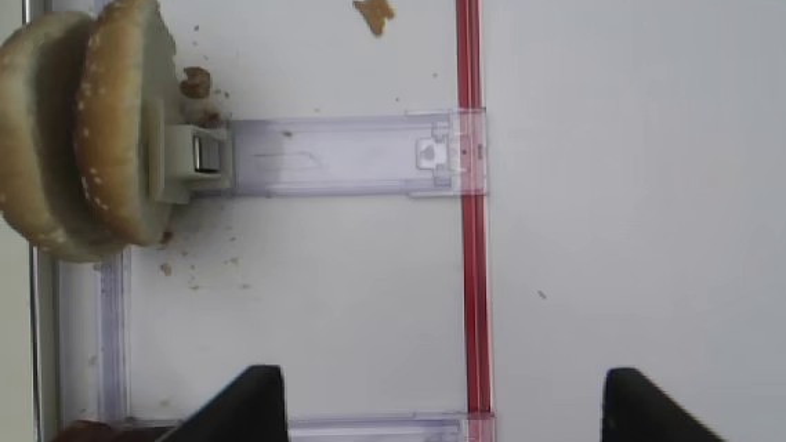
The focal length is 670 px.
**Question:** With 0.1 m more along my pointing direction, would I still be short of the crumb located at (376, 8)? Answer yes or no.
**Answer:** Yes

**Question:** To center the gripper on the crumb located at (376, 8), go left or right? Reply in plain English.
**Answer:** Left.

**Question:** Which direction, left or right, aligns the end effector with the red strip located at (477, 330)? Reply in plain English.
**Answer:** The answer is right.

**Question:** To have my jaws aim straight at the crumb located at (376, 8), which way in my camera view: up or down? Reply in plain English.
**Answer:** Go up to aim at the crumb located at (376, 8).

**Question:** how far do I still have to push forward to be even with the red strip located at (477, 330)
Measure in m. A rough figure will do. Reply in plain English.
**Answer:** I'd say 0.17 m.

